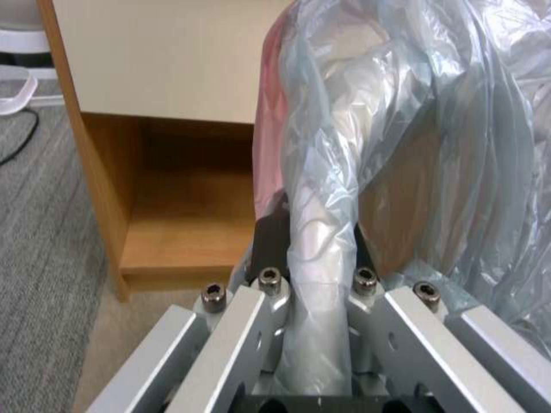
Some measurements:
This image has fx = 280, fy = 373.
The surface at (221, 369) and the surface at (209, 150): how much farther off is the second one? Use a full sentence.

The depth of the surface at (209, 150) exceeds that of the surface at (221, 369) by 56.8 centimeters.

The surface at (2, 94) is it farther from camera than the surface at (24, 352)?

yes

Need depth of the surface at (128, 260) from the camera. Use a full sentence.

The surface at (128, 260) sits 43.9 centimeters from the camera.

Give me the depth of the surface at (61, 194). Use a full sentence.

The surface at (61, 194) is at a depth of 59.1 centimeters.

In three-dimensional space, how far apart are the surface at (221, 369) and the surface at (24, 352)? Use a full sentence.

The Euclidean distance from the surface at (221, 369) to the surface at (24, 352) measures 51.1 centimeters.

Tell me how far into the scene the surface at (121, 248) sits, measured from the camera. Use a full sentence.

Relative to the camera, the surface at (121, 248) sits at a depth of 44.0 centimeters.

